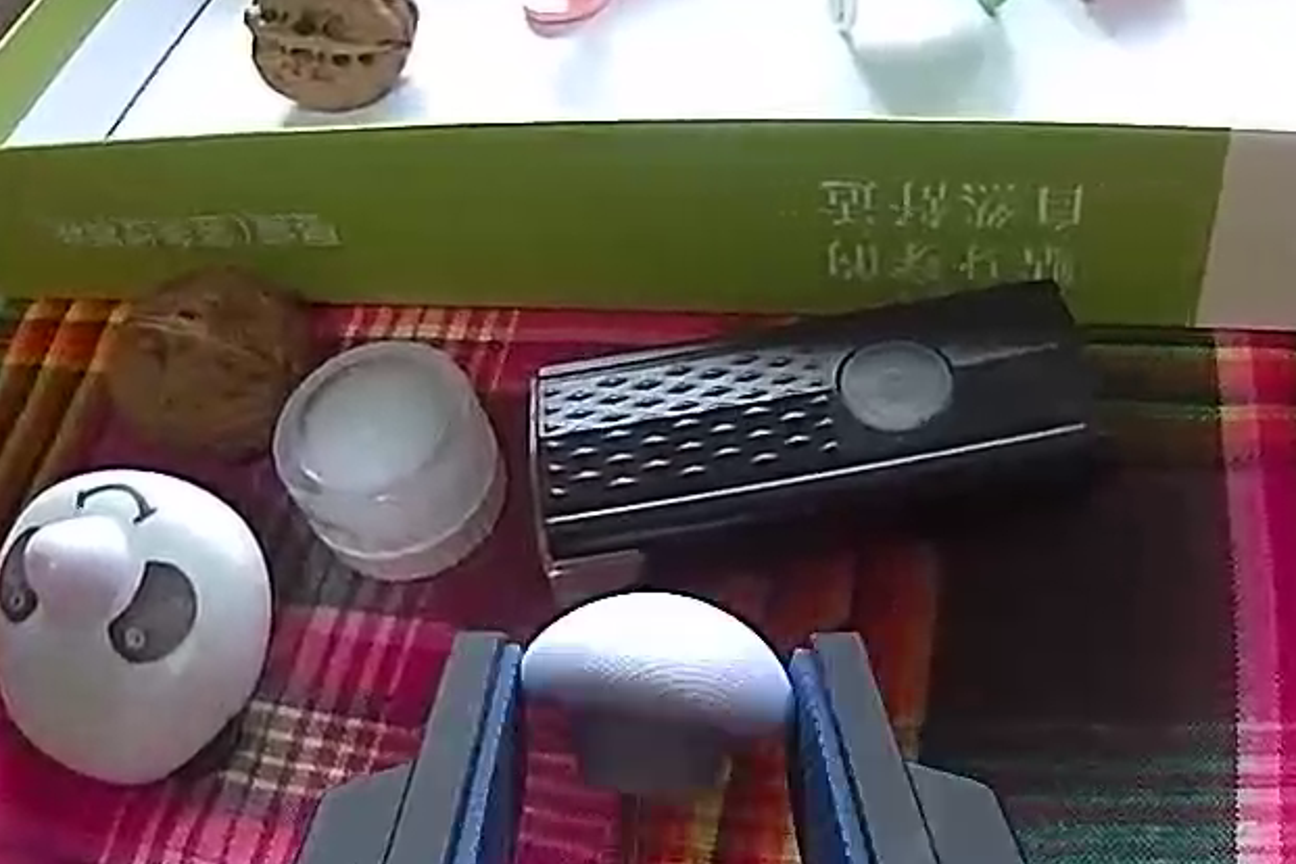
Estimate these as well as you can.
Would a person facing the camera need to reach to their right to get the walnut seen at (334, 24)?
yes

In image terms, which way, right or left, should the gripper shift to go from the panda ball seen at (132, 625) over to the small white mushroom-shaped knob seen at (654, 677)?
right

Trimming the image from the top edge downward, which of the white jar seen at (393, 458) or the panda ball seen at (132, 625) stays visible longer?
the panda ball

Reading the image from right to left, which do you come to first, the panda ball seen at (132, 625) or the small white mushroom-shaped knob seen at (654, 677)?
the small white mushroom-shaped knob

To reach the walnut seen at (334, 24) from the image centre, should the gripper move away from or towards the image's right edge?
away from

